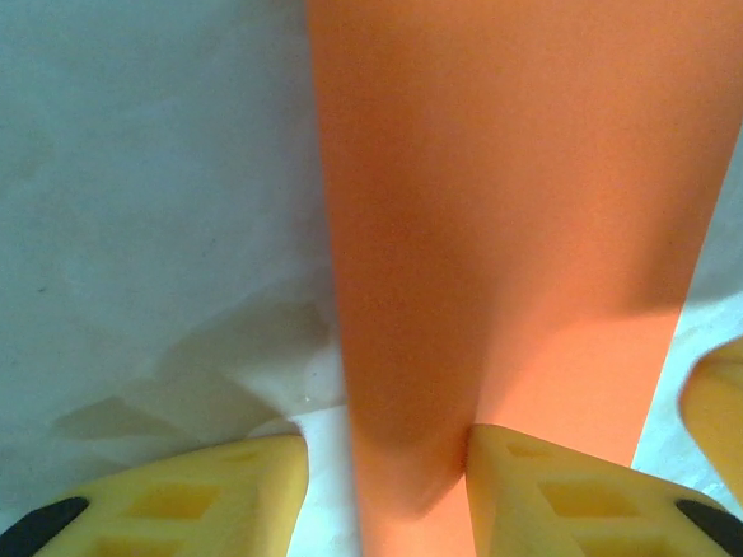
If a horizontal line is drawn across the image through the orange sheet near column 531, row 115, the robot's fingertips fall below it.
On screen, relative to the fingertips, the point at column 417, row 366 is higher.
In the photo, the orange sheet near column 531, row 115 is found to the right of the gripper.
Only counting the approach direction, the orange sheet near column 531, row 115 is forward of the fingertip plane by 1.0 centimetres.
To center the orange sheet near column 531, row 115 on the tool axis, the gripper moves 2.3 centimetres right and 5.9 centimetres up.
